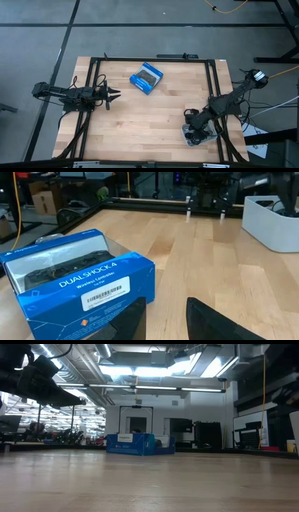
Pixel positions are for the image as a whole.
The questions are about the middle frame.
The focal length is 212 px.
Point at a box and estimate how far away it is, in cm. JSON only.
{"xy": [79, 285], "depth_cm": 25.2}
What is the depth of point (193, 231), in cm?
58.3
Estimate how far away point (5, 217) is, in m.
2.758
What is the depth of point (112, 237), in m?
0.549
